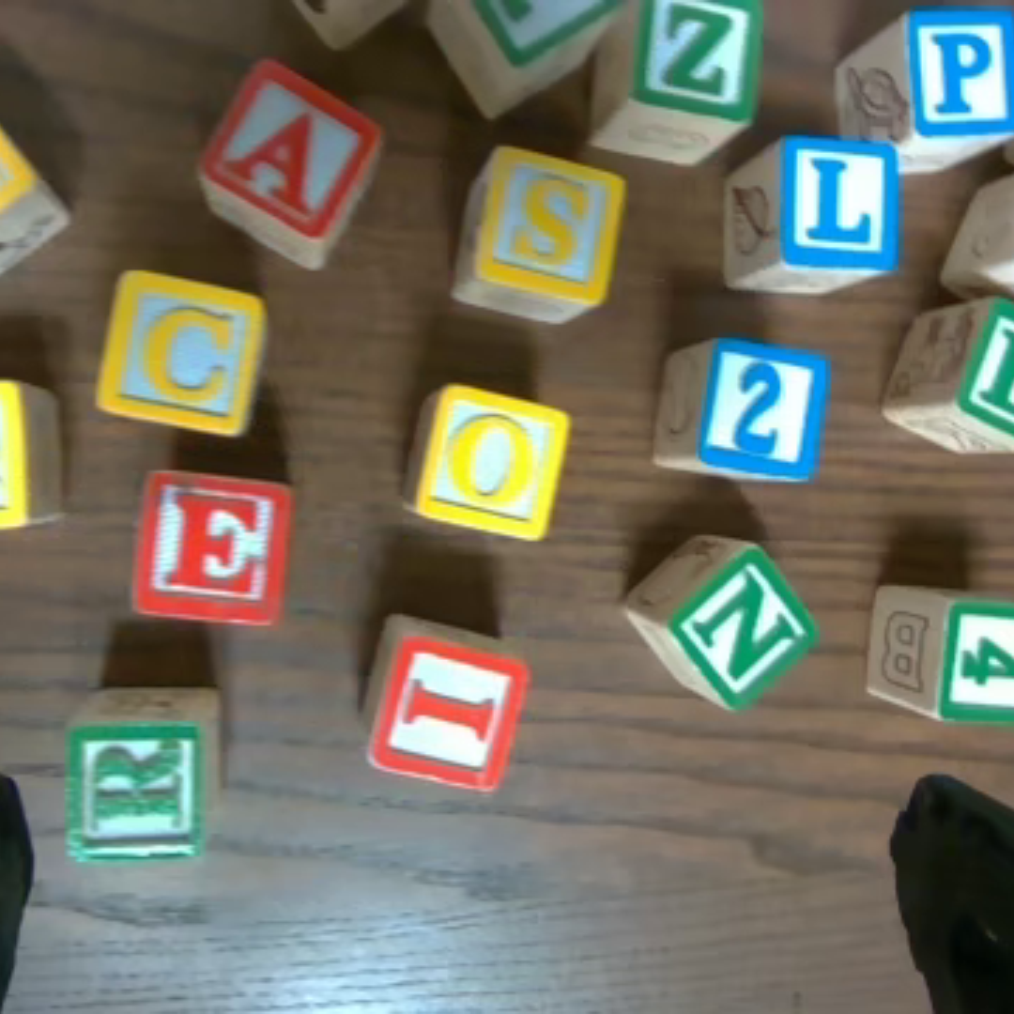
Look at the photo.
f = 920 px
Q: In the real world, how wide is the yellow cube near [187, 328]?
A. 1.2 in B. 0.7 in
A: A.
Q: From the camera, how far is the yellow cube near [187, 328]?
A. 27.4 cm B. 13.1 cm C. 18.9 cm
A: C.
